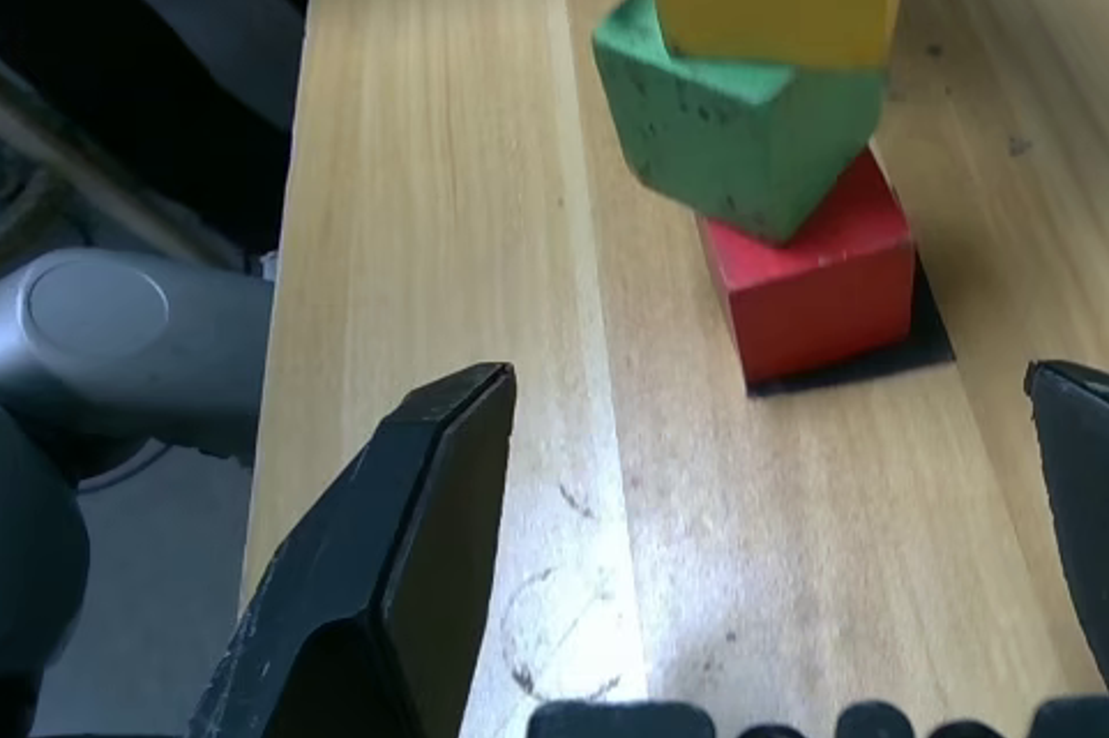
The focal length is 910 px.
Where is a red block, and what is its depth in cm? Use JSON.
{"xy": [812, 270], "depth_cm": 17.3}
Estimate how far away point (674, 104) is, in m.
0.152
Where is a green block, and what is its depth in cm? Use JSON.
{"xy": [736, 118], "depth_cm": 14.7}
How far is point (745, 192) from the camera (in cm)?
16.2
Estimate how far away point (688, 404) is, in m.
0.205
